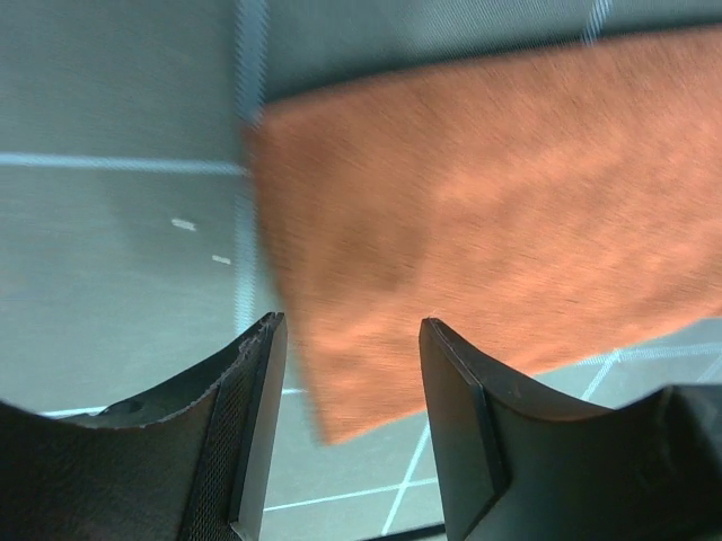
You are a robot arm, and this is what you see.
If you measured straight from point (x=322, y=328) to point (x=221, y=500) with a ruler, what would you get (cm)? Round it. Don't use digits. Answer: ten centimetres
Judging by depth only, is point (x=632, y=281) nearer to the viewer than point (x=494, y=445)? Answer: nope
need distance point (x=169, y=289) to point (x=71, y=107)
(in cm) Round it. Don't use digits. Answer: six centimetres
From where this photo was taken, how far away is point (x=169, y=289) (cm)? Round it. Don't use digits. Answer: sixteen centimetres
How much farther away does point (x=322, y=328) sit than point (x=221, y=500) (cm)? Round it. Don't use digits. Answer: nine centimetres
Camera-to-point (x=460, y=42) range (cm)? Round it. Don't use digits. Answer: thirteen centimetres
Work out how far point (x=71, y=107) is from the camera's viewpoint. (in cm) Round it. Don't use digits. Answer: eleven centimetres
